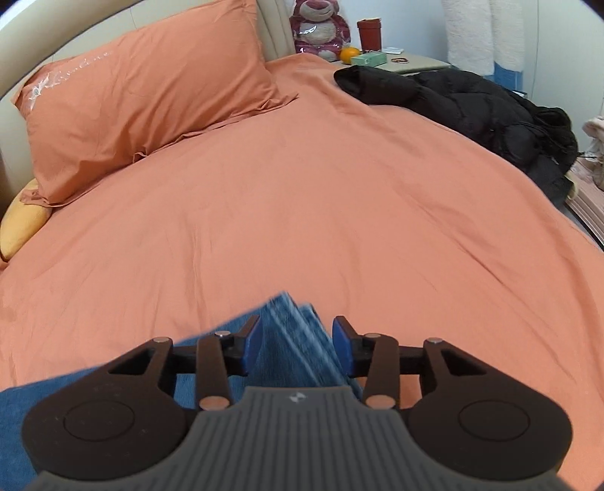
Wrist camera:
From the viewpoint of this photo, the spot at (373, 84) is 411mm away.
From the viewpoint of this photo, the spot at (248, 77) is 487mm away.
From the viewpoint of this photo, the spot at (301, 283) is 239mm away.
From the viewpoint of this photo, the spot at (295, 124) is 434mm away.
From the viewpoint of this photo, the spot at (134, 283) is 274mm away.
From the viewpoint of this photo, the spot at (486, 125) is 488mm away.
